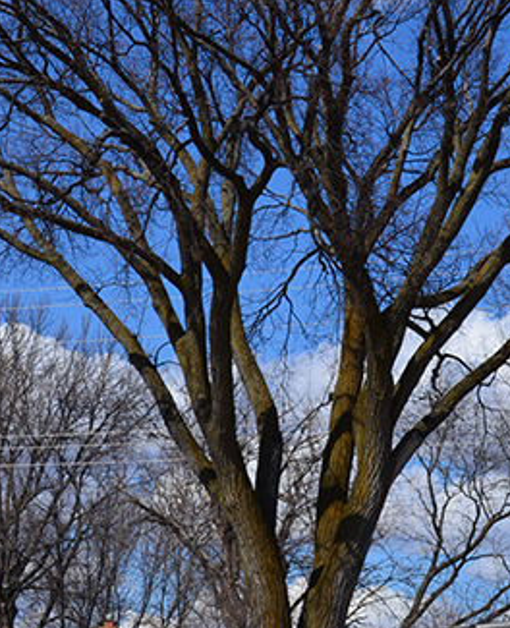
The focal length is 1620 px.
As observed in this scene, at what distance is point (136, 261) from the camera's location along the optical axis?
2046 cm

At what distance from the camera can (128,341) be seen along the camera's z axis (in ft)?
66.5

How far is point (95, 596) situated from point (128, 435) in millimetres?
15132

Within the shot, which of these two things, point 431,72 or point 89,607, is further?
point 89,607

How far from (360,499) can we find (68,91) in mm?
5890

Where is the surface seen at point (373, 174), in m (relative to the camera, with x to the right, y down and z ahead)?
(1.35, -1.57, 18.41)

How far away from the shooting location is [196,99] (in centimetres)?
1930

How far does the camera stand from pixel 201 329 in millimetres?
20367

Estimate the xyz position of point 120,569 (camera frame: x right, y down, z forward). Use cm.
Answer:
(-488, 929, 5909)

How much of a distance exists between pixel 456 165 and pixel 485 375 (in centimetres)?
265

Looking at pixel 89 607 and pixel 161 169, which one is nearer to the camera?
pixel 161 169

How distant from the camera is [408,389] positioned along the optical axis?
20.2 metres

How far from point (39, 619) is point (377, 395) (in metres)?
41.3

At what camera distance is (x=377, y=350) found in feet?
64.8

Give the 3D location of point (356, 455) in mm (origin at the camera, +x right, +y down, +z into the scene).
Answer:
(1255, 1746, 20010)

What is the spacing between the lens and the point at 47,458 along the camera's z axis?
52530 mm

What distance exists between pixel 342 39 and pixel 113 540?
41.0 meters

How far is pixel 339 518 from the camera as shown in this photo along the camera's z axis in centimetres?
1950

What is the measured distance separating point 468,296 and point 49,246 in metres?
5.27

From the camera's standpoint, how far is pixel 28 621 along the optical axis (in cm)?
5908
